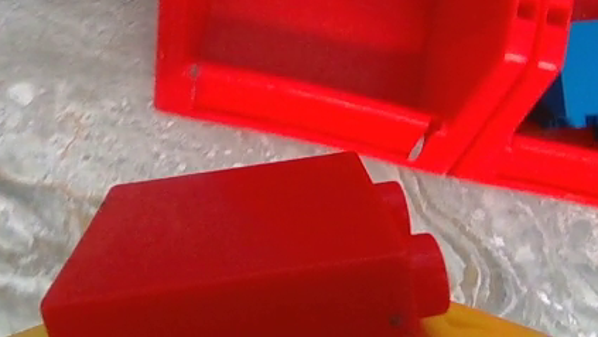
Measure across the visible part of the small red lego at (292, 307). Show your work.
Actual span ≈ 4.6 cm
Edge pixels: (43, 307), (447, 307)
Span in pixels = 447 - 43 = 404 px
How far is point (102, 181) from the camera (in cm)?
24.2
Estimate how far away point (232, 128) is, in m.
0.248
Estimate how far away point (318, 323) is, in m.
0.056
